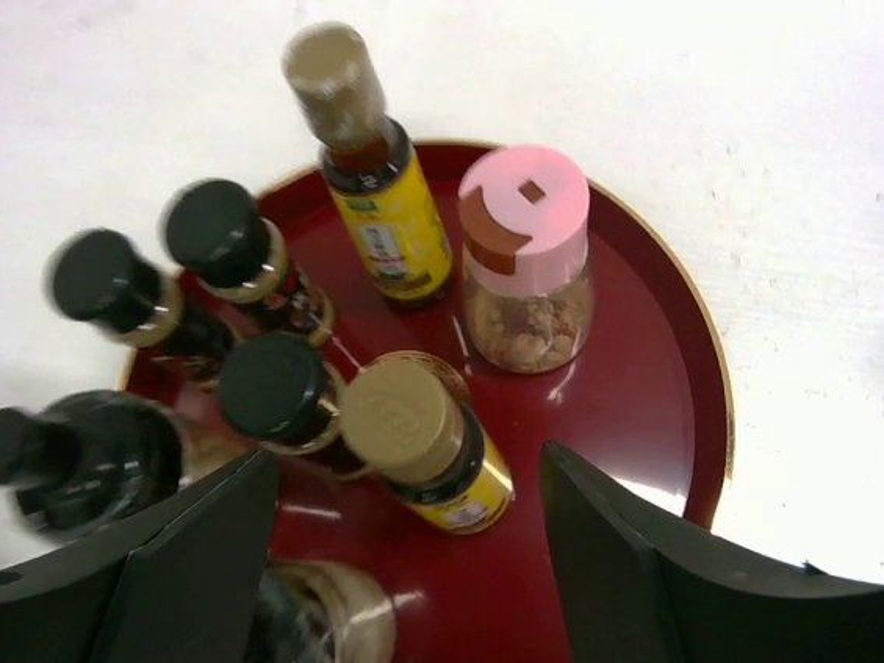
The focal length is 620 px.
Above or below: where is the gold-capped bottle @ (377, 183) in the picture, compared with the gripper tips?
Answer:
above
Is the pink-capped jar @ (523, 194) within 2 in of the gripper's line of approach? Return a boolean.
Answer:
true
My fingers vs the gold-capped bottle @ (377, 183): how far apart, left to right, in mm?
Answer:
left 13 mm
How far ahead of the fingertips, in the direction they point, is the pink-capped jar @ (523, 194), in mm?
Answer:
roughly 109 mm
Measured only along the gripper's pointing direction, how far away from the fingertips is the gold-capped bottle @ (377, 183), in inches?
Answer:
roughly 5.1 in
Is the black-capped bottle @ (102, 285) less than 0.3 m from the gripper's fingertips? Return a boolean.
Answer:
true
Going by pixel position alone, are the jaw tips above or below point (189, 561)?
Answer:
above
